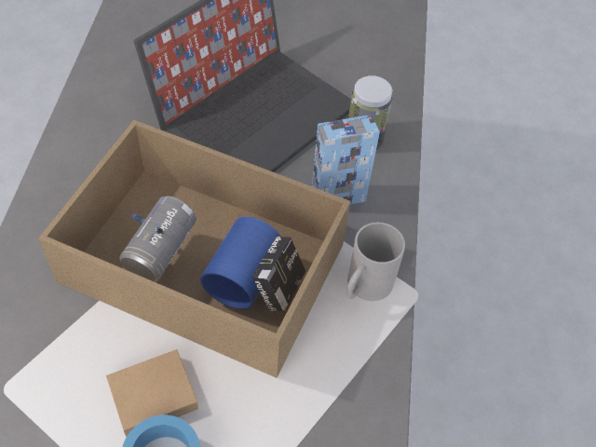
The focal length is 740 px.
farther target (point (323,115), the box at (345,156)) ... point (323,115)
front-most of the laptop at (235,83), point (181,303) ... point (181,303)
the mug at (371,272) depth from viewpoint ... 109.2 cm
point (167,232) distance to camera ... 108.5 cm
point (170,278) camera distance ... 116.1 cm
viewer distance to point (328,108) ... 138.2 cm
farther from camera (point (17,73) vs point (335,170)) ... point (17,73)
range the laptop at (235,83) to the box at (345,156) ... 35.8 cm
